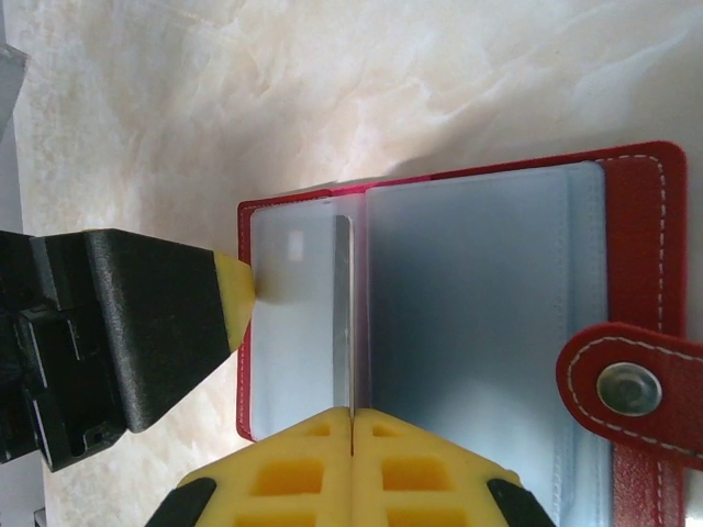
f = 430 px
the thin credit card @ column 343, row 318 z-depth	5.5 in
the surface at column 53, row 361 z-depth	4.5 in
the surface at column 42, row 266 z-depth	4.5 in
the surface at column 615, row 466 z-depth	3.6 in
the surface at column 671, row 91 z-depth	3.5 in
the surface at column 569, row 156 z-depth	4.0 in
